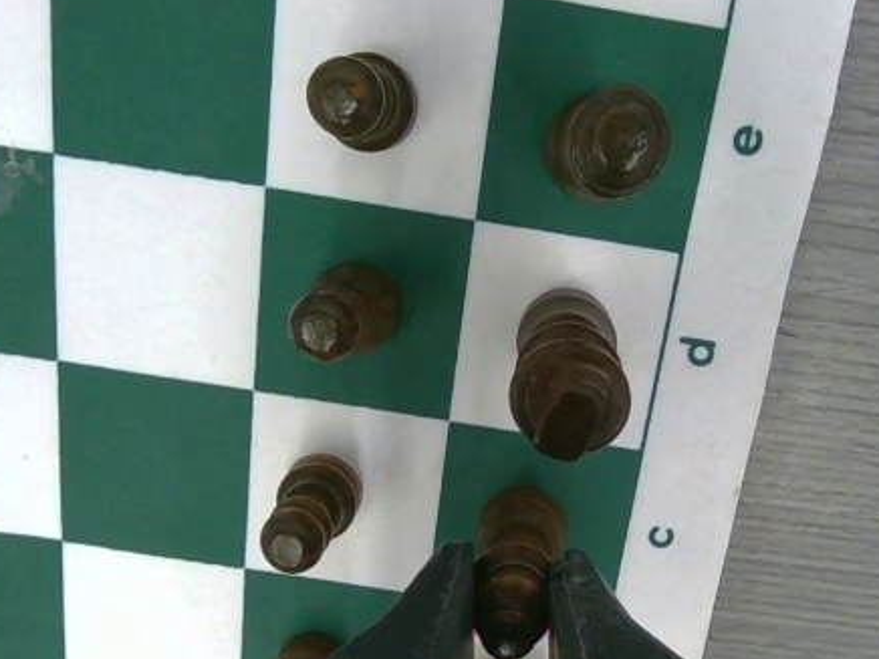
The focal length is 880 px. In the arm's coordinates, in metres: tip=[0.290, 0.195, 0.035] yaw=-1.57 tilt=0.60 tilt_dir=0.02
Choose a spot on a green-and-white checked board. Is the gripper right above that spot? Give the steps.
Green-and-white checked board: at (5, 400)
Going straight down, the gripper lands at: (508, 567)
Error right in the image ≈ -0.095 m
Error up in the image ≈ 0.026 m
Image right, in the arm's axes = (cos(yaw), sin(yaw)) = (cos(-1.57), sin(-1.57)) = (0.001, -1.000)
Image up, in the arm's axes = (-sin(yaw), cos(yaw)) = (1.000, 0.001)
Move = error right × image right + error up × image up = -0.095 × (0.001, -1.000) + 0.026 × (1.000, 0.001) = (0.026, 0.095) m
New position = tip + move = (0.290, 0.195) + (0.026, 0.095) = (0.316, 0.290) m
Distance to move = √(0.026² + 0.095²) = 0.098 m
Lined up (within 0.02 m)? 0.098 ≥ 0.02, so no
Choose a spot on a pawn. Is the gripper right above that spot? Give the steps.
Pawn: at (319, 492)
Going straight down, the gripper lands at: (508, 567)
Error right in the image ≈ -0.034 m
Error up in the image ≈ 0.010 m
Image right, in the arm's axes = (cos(yaw), sin(yaw)) = (cos(-1.57), sin(-1.57)) = (0.001, -1.000)
Image up, in the arm's axes = (-sin(yaw), cos(yaw)) = (1.000, 0.001)
Move = error right × image right + error up × image up = -0.034 × (0.001, -1.000) + 0.010 × (1.000, 0.001) = (0.010, 0.034) m
New position = tip + move = (0.290, 0.195) + (0.010, 0.034) = (0.300, 0.229) m
Distance to move = √(0.010² + 0.034²) = 0.035 m
Lined up (within 0.02 m)? 0.035 ≥ 0.02, so no
